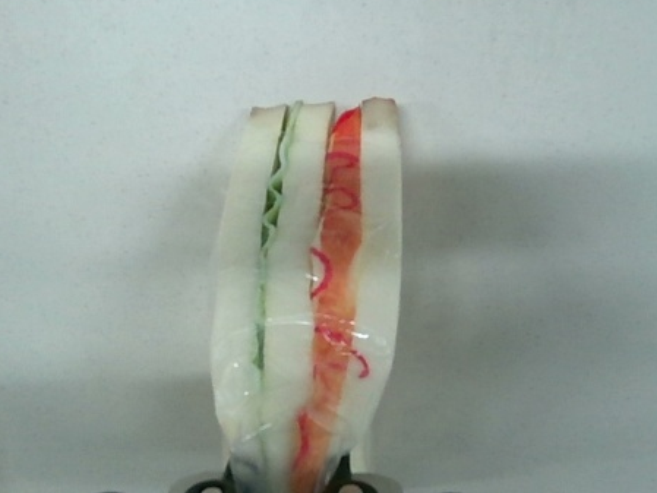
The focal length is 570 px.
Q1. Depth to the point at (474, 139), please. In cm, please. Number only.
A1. 19.0

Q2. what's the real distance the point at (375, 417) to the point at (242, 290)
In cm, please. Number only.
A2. 9.6

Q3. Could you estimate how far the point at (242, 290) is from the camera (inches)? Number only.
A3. 5.8

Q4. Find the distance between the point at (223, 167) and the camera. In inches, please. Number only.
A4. 7.6

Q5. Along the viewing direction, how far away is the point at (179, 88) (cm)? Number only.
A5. 18.8

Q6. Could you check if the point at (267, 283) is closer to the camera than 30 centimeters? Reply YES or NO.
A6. YES.

